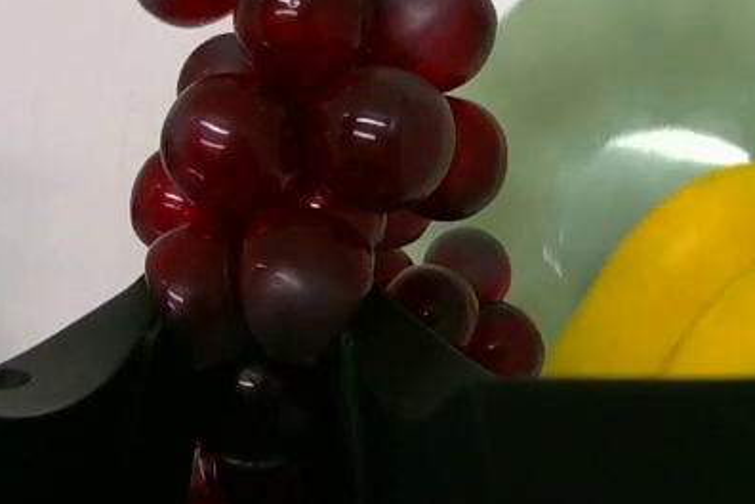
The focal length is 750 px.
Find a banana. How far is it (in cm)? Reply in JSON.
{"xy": [731, 218], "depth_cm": 27.1}
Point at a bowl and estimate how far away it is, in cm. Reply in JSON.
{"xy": [643, 71], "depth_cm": 32.5}
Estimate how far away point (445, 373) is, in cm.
7.9
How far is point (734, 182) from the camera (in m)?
0.27
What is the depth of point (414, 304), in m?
0.13
